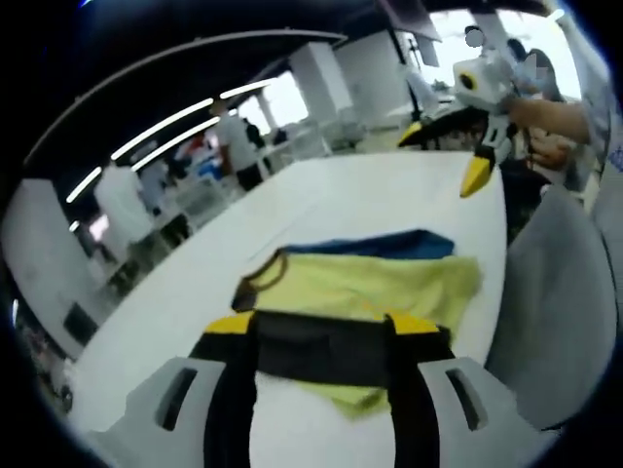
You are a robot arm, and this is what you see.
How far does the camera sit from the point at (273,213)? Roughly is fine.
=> about 76 centimeters
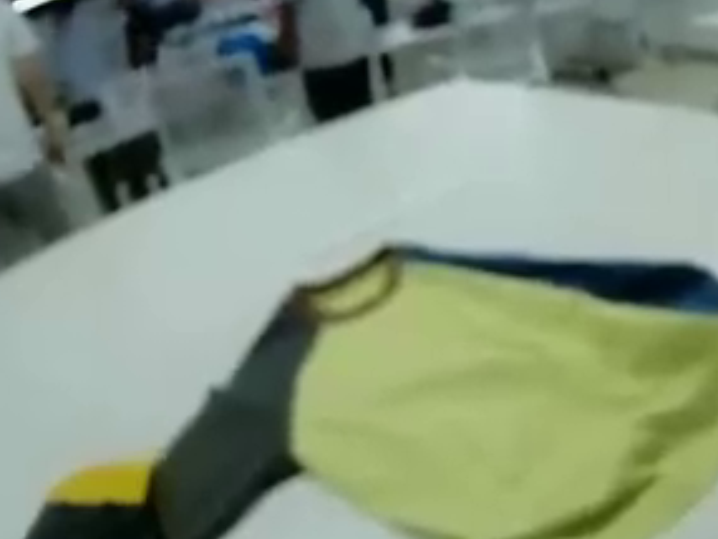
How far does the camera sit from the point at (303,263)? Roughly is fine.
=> about 68 centimeters
